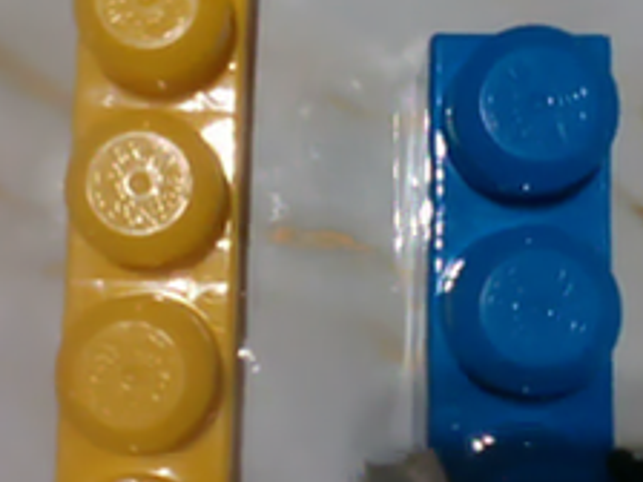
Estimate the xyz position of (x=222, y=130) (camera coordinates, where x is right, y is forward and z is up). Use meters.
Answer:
(-0.018, 0.233, 0.020)

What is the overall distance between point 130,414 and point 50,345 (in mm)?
45

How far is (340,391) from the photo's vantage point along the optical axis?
0.254 m

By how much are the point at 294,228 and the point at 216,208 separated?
0.036m

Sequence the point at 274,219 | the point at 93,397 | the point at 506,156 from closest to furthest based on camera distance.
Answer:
the point at 506,156 → the point at 93,397 → the point at 274,219

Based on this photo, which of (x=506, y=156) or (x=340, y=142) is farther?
(x=340, y=142)

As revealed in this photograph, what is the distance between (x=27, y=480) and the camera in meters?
0.252

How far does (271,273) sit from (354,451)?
3.8cm

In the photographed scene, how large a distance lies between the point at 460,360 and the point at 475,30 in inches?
3.39

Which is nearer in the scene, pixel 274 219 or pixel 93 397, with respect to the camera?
pixel 93 397

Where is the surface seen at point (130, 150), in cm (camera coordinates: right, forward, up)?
(-3.2, 21.7, 1.5)

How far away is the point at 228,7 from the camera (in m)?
0.225

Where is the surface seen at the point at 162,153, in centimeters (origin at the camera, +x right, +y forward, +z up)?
(-2.7, 21.8, 1.5)

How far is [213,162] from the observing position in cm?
22.1

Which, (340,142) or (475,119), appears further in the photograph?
(340,142)

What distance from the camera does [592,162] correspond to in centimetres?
19.7

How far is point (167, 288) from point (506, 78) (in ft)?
0.242

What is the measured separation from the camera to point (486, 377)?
19.5cm

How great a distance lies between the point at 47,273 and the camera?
10.01 inches

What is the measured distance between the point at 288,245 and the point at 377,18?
0.049 m

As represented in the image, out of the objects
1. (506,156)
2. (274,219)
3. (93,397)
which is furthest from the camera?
(274,219)

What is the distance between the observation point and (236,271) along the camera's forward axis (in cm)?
24.0

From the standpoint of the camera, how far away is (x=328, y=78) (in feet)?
0.845
